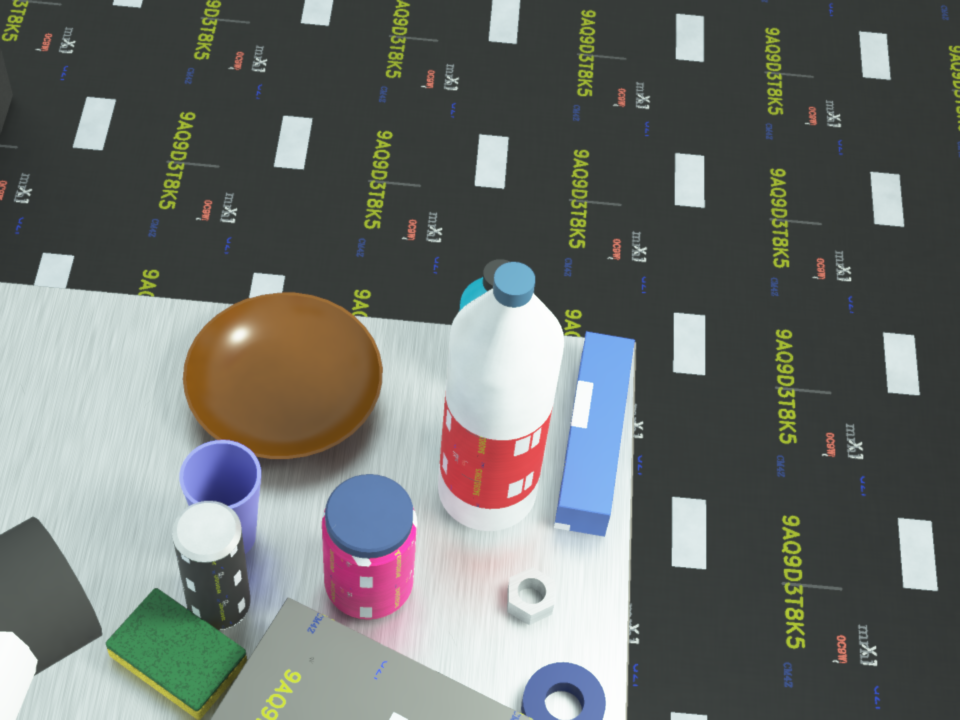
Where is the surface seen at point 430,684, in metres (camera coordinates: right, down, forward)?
(-0.039, 0.256, 1.283)

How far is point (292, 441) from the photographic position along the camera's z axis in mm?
1450

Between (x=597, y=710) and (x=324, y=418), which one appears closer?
(x=597, y=710)

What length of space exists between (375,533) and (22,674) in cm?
38.3

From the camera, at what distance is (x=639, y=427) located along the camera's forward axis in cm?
251.4

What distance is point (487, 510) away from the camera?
1390 mm

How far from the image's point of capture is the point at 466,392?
4.117ft

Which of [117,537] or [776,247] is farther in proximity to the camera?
[776,247]

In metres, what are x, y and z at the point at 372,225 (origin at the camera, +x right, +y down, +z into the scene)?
(-0.178, -0.223, 2.701)

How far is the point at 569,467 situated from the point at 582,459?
0.047 ft

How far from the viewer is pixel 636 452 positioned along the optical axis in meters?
2.489

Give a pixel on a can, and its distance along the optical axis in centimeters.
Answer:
(212, 563), 124.9 centimeters

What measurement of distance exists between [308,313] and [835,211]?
1.495 metres

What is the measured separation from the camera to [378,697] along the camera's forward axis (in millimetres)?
1275

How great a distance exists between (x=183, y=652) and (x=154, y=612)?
0.144 ft

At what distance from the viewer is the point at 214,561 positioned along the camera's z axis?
124.7cm

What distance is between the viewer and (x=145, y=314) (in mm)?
1526

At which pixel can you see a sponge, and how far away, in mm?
(177,653), 1315 mm

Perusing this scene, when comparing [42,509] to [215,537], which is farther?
[42,509]
